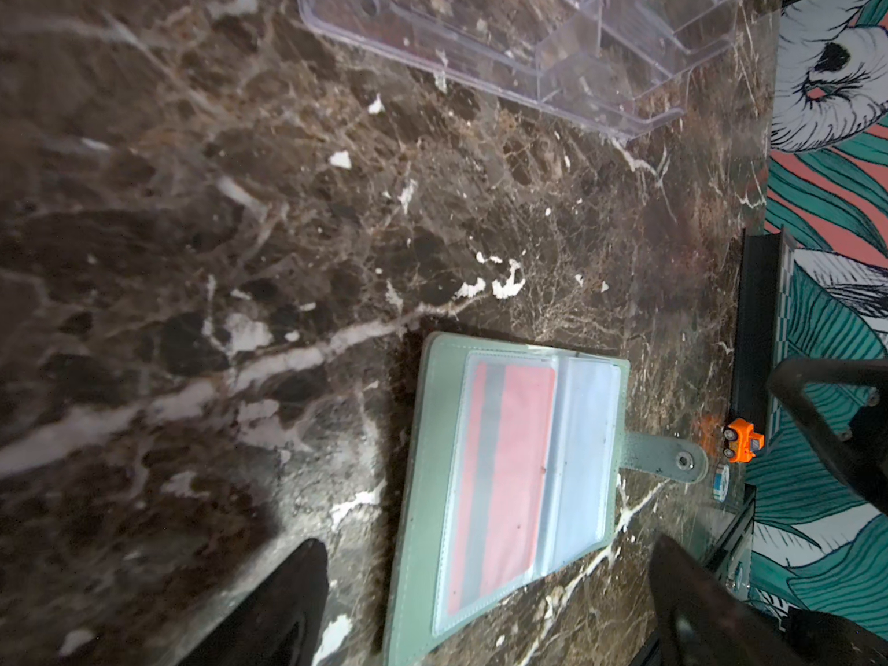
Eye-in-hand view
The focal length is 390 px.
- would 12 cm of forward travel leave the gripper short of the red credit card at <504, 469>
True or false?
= false
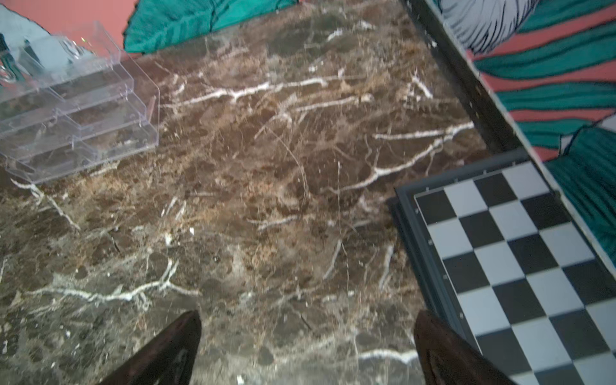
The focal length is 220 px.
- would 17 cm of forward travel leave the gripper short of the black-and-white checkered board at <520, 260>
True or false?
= false
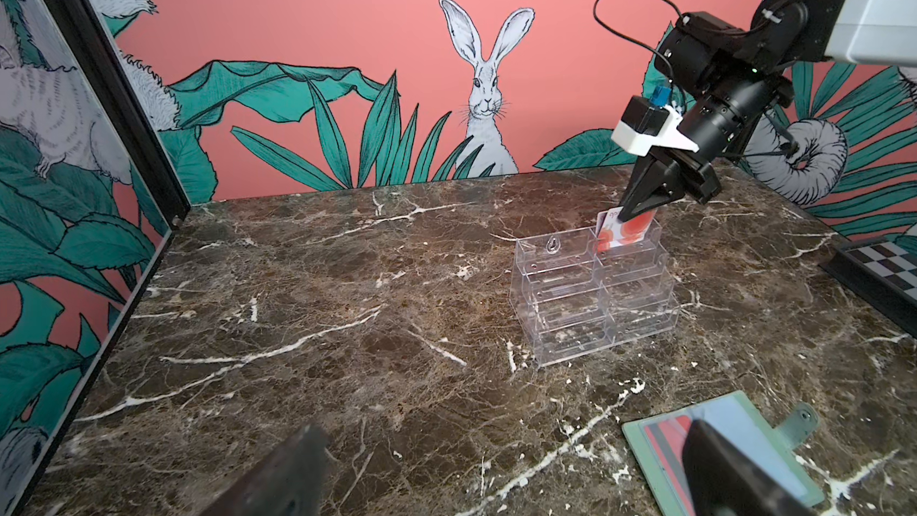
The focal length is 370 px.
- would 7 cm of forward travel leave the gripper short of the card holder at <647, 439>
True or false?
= true
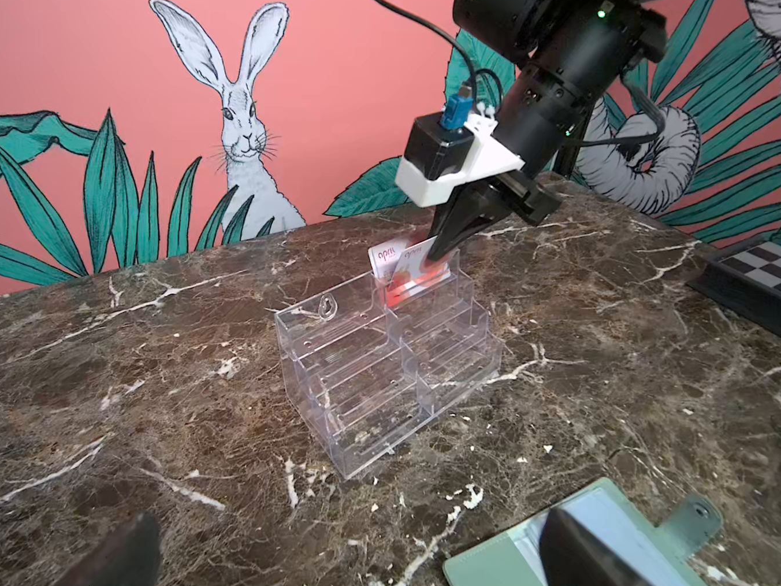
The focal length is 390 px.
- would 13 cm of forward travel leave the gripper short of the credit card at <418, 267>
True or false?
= true
